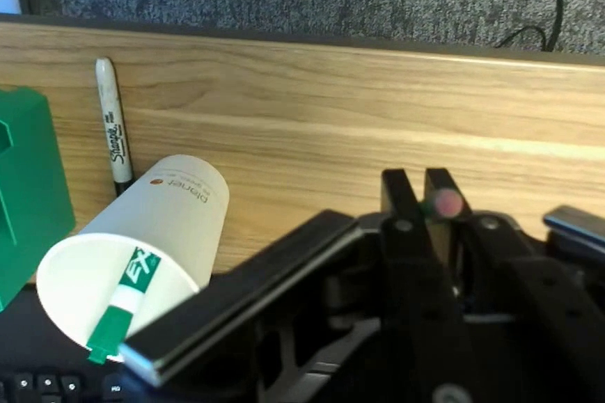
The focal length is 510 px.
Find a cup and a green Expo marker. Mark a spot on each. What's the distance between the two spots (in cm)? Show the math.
Cup: at (166, 216), depth ~ 27.1 cm
Green Expo marker: at (110, 332), depth ~ 27.5 cm
Offset across the image ~ 7.0 cm
Depth offset = 27.5 - 27.1 = 0.4 cm
Distance = sqrt(offset across the image**2 + depth offset**2) = sqrt(7.0**2 + 0.4**2) = 7.0 cm
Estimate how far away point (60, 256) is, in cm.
25.2
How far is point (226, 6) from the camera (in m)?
1.090
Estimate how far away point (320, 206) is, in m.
0.361
